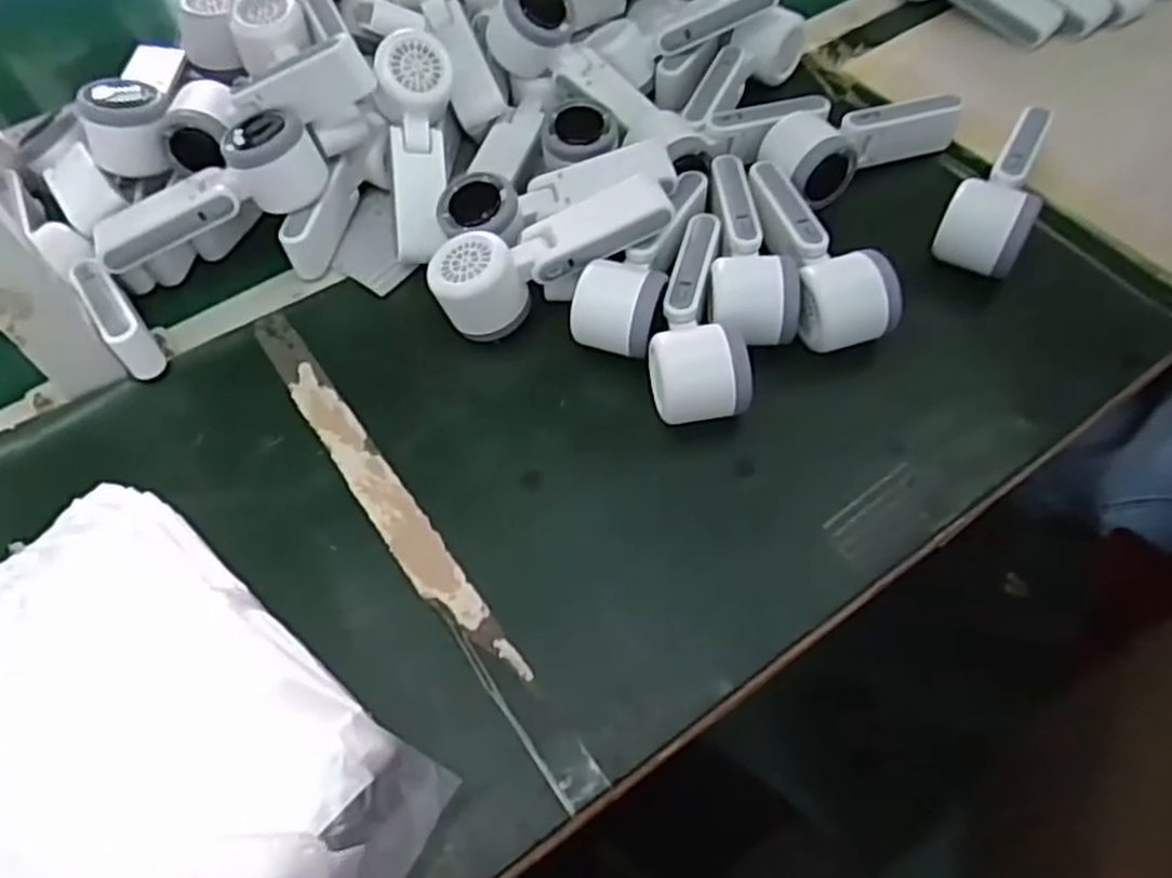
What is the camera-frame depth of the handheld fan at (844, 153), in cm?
62.5
